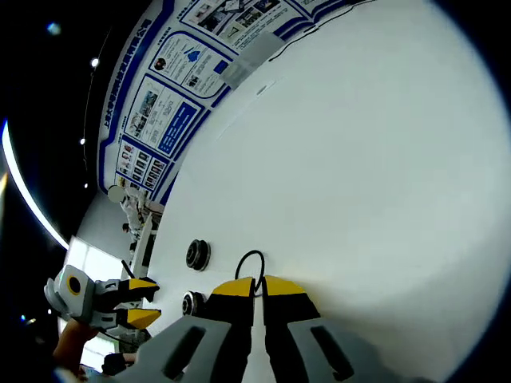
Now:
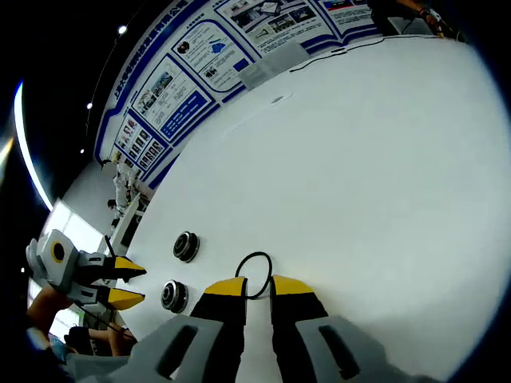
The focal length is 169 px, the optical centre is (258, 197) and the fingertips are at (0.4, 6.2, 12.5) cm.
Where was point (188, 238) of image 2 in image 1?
[197, 247]
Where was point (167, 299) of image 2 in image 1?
[186, 311]
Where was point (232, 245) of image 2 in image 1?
[239, 245]
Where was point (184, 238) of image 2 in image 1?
[194, 247]
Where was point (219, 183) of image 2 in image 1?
[220, 184]
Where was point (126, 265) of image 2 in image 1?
[139, 284]
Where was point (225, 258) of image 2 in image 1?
[233, 261]
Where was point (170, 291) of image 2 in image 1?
[188, 303]
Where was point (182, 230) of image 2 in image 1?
[192, 239]
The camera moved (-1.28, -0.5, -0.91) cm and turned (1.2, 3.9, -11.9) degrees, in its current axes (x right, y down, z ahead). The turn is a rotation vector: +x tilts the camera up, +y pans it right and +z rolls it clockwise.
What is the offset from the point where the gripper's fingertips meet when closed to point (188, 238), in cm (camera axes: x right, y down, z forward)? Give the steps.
In image 1: (197, 247)
Lens distortion: too large to triangulate
Estimated depth ≈ 20.7 cm
Right of the camera ≈ -9.4 cm
Down from the camera ≈ 5.5 cm
Offset = (right, down, depth) − fingertips = (-9.4, 5.5, 20.7) − (0.4, 6.2, 12.5) = (-9.8, -0.7, 8.2) cm
Between the fingers? no
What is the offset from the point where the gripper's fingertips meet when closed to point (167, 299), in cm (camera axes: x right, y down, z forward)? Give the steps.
In image 1: (186, 311)
Lens distortion: noticeable, but triangulation still works here
With the camera's turn undone = (186, 311) rotated by (-1.2, -3.9, 11.9) degrees = (147, 301)
Shift in x = 147 − 167 = -20 px
Pixels from centre = 147 − 258 = -111 px
Depth = (focal length × move right − pixels from centre × move ahead) / shift = (169 × (-1.28) − (-111) × (-0.91)) / (-20) = (-216.32 − 101.01) / (-20) = -317.33 / (-20) = 15.9 cm
Right of the camera ≈ -11.3 cm
Down from the camera ≈ 12.6 cm
Offset = (right, down, depth) − fingertips = (-11.3, 12.6, 15.9) − (0.4, 6.2, 12.5) = (-11.7, 6.4, 3.4) cm
Between the fingers? no
